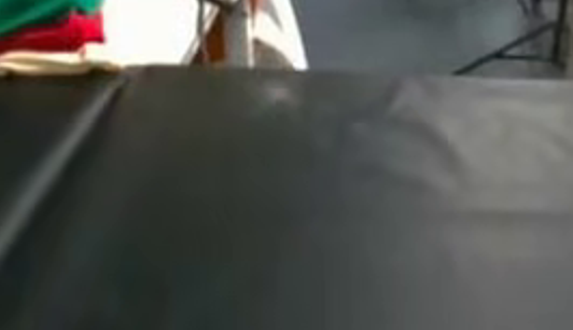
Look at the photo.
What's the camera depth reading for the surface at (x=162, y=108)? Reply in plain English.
Depth: 55.8cm.
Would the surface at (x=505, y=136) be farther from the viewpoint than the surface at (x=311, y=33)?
Nope
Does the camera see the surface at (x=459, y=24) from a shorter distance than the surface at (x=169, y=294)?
Nope
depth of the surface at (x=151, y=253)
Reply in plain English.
Looks like 41.1cm.
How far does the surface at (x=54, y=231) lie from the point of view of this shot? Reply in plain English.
Close to 43.4cm.
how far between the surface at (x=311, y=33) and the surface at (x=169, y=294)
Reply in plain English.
256.2cm or so.
